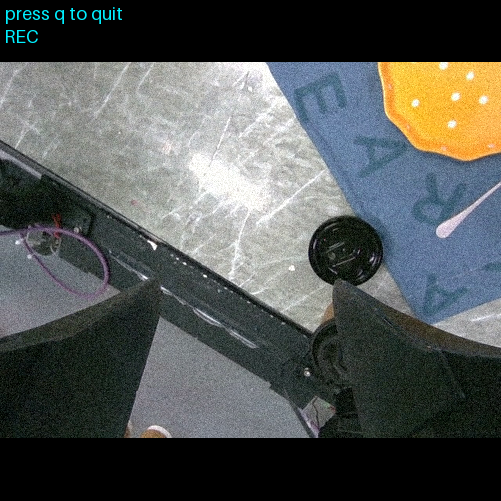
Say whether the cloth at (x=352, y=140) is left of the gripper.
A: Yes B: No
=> B: No
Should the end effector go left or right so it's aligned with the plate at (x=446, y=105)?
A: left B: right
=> B: right
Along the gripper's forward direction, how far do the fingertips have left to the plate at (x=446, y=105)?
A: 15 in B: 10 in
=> B: 10 in
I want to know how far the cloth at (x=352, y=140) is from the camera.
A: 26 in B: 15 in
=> B: 15 in
